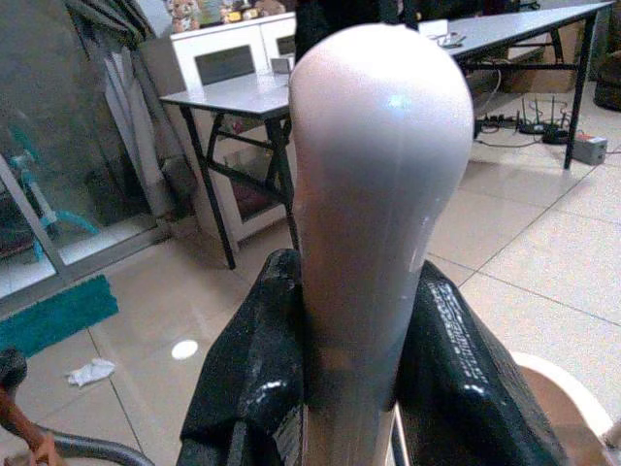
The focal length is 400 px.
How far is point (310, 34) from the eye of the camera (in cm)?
84.4

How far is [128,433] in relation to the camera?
3.037 ft

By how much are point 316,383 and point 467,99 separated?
0.06 metres

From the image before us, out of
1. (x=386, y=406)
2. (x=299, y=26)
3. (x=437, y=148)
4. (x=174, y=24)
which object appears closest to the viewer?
(x=437, y=148)

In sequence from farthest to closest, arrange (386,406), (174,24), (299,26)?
(174,24)
(299,26)
(386,406)

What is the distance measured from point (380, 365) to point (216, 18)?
1635 mm

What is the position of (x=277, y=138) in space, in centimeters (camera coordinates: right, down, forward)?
(-7.3, -19.4, 81.5)

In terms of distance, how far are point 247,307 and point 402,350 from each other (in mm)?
28

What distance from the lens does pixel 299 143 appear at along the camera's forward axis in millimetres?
59

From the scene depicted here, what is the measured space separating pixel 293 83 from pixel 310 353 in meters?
0.05

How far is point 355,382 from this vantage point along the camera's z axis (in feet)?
0.23

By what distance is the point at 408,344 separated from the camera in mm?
66

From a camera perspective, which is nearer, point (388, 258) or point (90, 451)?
point (388, 258)

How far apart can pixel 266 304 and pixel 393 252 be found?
0.02m

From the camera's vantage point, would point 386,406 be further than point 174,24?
No

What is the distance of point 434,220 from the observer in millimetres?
57

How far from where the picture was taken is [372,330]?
0.204 ft

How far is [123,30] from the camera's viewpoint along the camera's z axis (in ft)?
4.28

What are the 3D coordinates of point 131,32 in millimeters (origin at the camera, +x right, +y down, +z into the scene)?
(-612, -672, 1320)

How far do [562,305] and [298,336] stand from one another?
114.9 centimetres

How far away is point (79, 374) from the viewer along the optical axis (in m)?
1.11

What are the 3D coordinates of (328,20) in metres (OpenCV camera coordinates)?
(0.032, -0.448, 0.834)

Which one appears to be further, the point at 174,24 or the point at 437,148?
the point at 174,24
